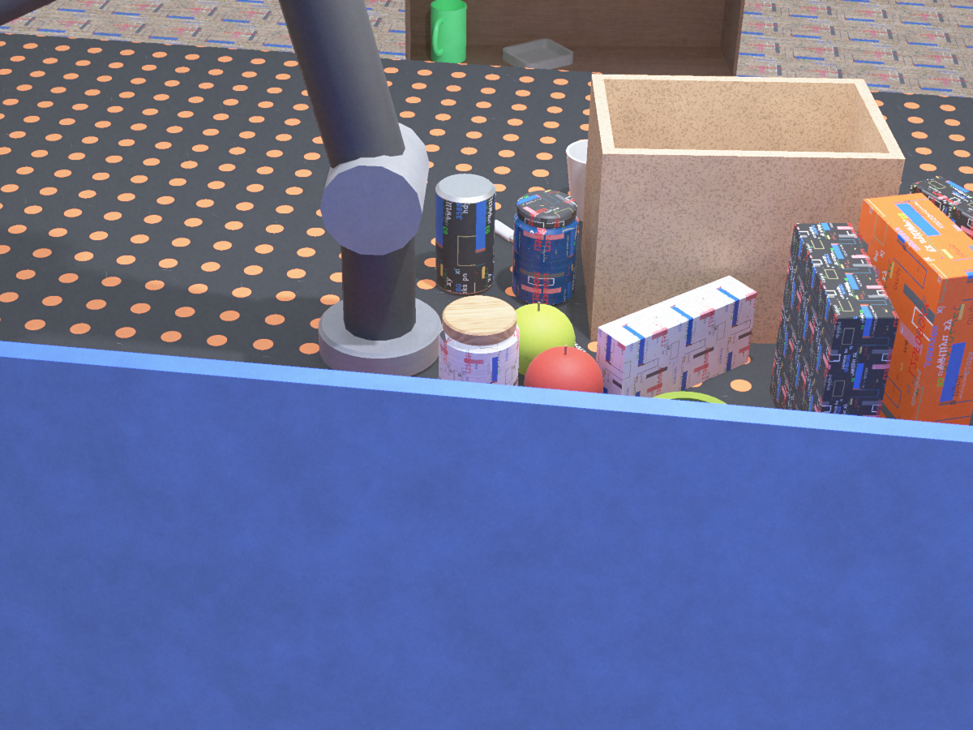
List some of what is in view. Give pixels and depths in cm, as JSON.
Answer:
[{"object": "box", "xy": [924, 307], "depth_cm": 135.4}]

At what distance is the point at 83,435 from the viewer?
45.07 inches

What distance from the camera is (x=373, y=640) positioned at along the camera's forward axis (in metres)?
1.224

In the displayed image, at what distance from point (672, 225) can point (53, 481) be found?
2.230 ft

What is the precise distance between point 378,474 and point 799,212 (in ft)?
1.998

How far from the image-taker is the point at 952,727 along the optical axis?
1195mm

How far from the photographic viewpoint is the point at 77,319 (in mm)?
1627

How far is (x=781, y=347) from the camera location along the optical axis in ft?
4.870

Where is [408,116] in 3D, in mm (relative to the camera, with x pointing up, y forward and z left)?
(344, 2081, 108)

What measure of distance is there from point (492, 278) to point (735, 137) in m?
0.314

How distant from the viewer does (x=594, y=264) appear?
156.8 centimetres

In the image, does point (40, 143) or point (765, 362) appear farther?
point (40, 143)

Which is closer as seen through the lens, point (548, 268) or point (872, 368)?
point (872, 368)

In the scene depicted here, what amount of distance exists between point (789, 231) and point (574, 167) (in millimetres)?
343

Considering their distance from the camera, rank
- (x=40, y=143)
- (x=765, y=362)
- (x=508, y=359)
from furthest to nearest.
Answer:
(x=40, y=143), (x=765, y=362), (x=508, y=359)

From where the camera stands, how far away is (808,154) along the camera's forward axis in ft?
4.904

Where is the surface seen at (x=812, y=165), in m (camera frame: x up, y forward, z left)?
(0.198, 1.495, -0.324)

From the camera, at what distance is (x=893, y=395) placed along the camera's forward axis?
4.700 ft
